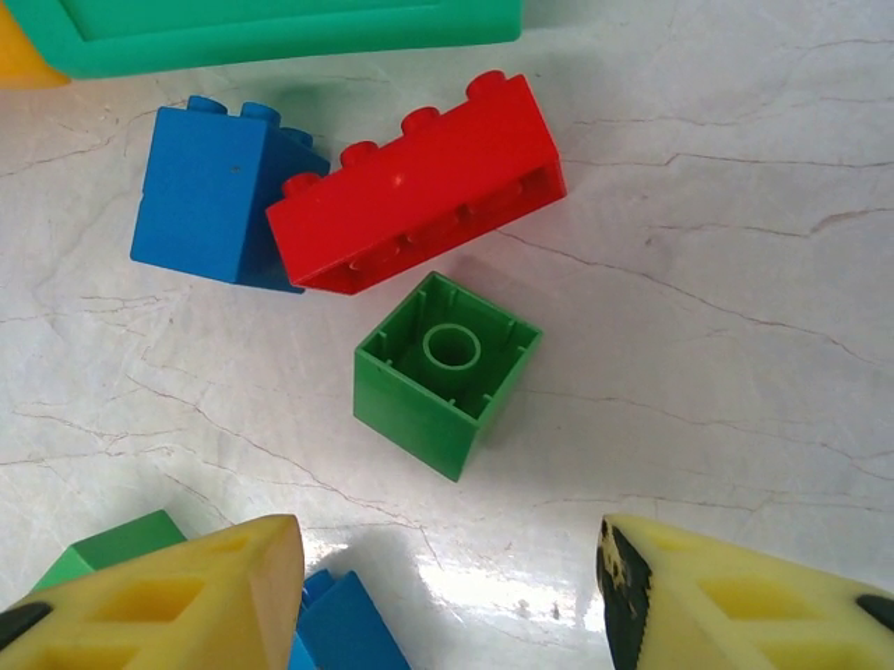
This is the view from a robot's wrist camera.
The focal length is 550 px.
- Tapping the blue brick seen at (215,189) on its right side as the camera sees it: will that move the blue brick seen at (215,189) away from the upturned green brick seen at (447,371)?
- yes
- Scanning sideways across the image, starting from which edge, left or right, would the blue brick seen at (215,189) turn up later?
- right
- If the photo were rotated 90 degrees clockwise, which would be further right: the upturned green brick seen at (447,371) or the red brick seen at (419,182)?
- the red brick
